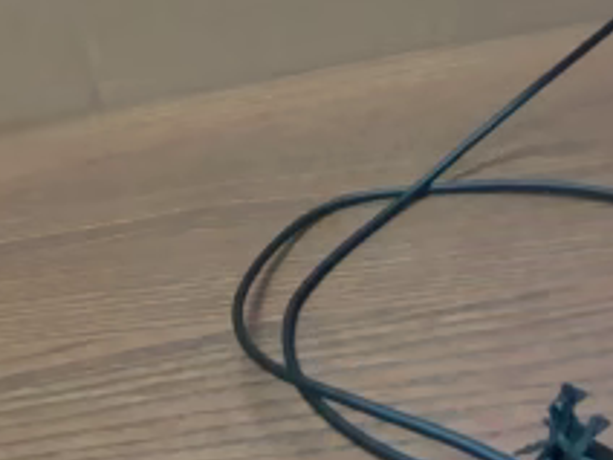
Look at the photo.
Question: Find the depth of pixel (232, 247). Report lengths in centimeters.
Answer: About 47.0 centimeters

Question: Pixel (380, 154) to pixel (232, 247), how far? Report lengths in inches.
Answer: About 4.1 inches

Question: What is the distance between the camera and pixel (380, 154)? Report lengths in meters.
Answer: About 0.522 meters

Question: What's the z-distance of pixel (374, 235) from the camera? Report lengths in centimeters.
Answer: About 45.8 centimeters

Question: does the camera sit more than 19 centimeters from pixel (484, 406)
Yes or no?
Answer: Yes

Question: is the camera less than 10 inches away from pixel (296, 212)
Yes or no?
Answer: No

